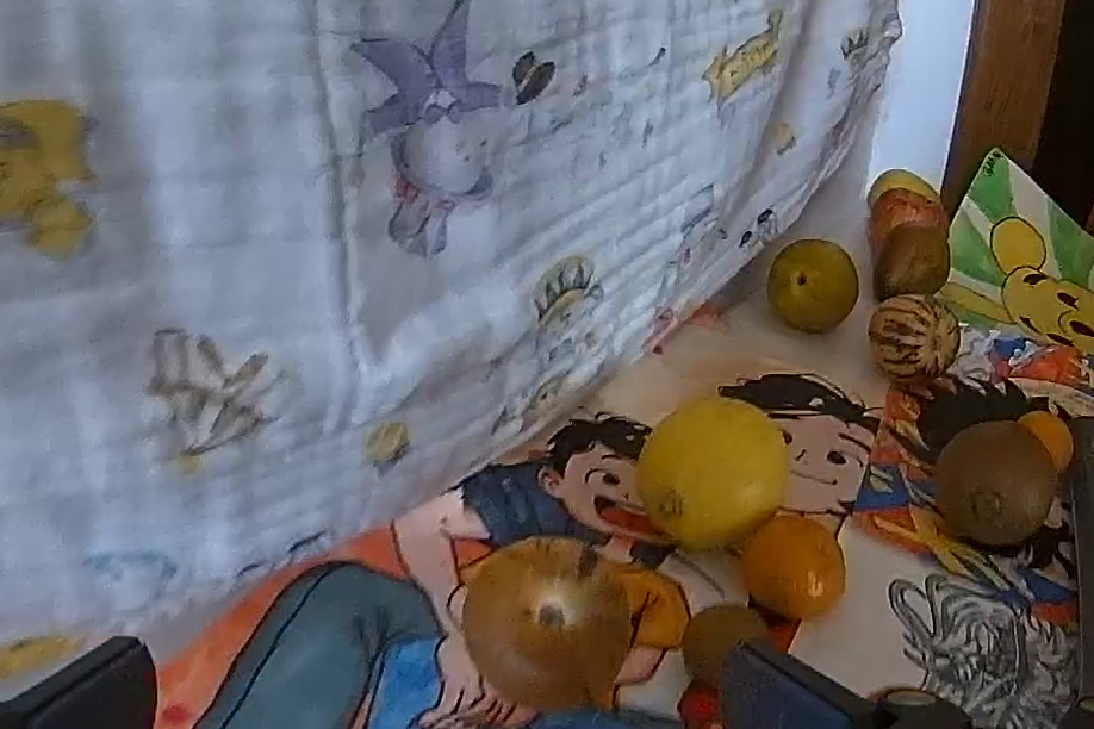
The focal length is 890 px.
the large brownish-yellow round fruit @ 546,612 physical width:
4.8 cm
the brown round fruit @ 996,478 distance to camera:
31.1 cm
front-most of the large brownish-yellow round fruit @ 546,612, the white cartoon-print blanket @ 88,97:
the white cartoon-print blanket
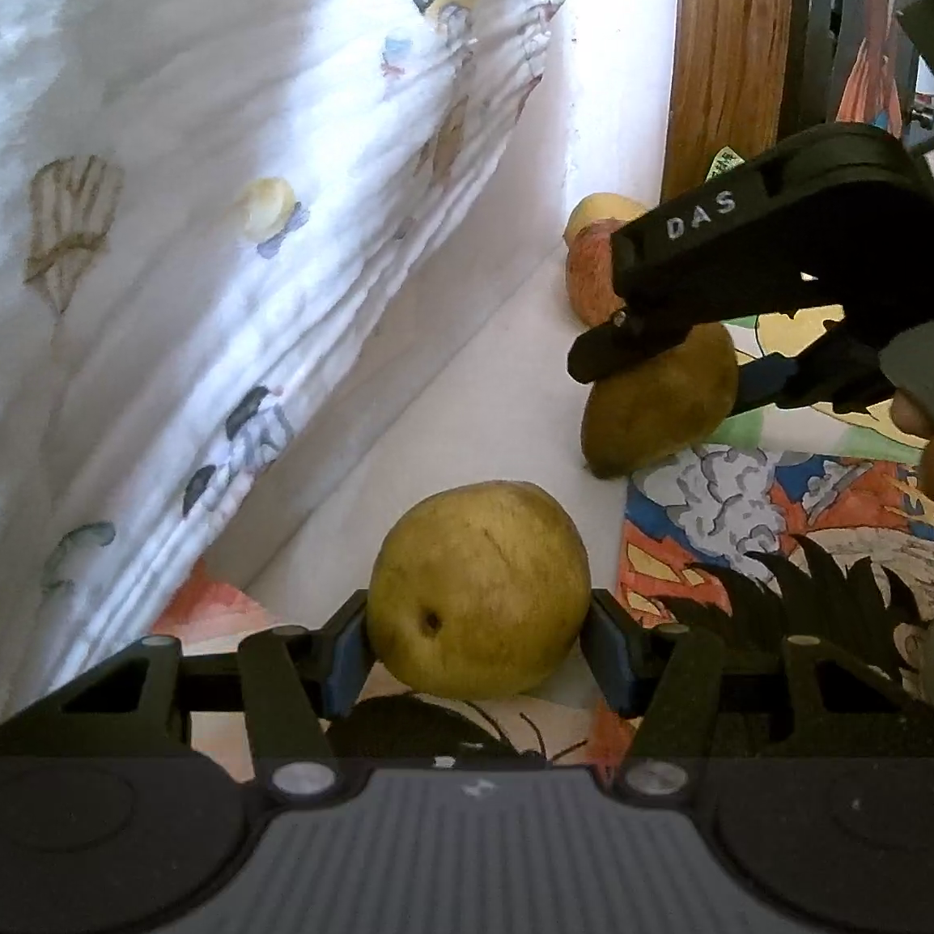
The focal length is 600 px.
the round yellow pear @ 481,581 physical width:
4.8 cm
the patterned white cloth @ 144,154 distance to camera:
8.6 cm
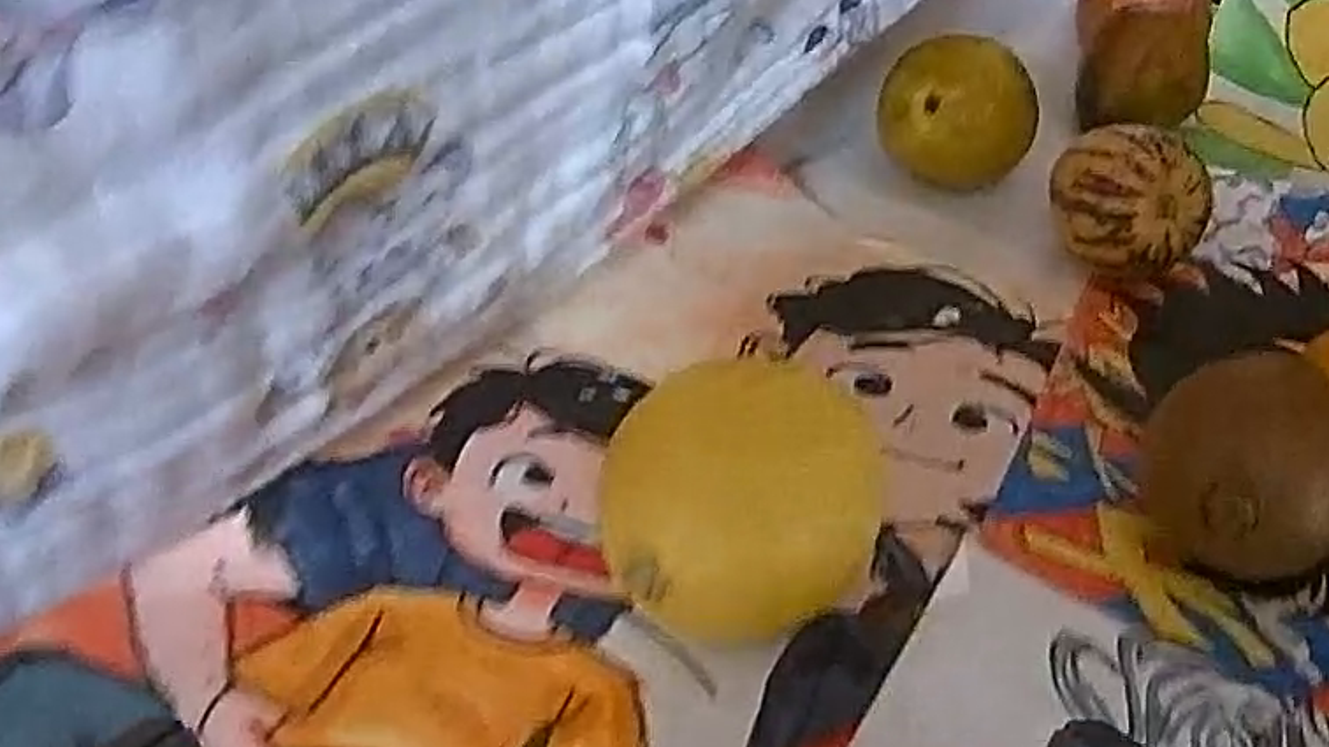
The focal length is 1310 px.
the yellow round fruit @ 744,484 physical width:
5.8 cm
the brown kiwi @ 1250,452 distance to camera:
27.4 cm
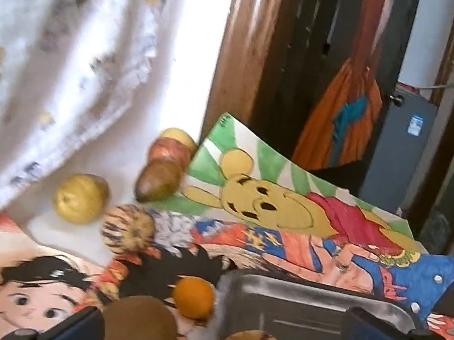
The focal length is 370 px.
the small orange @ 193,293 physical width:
3.4 cm
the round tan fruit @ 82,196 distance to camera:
35.6 cm
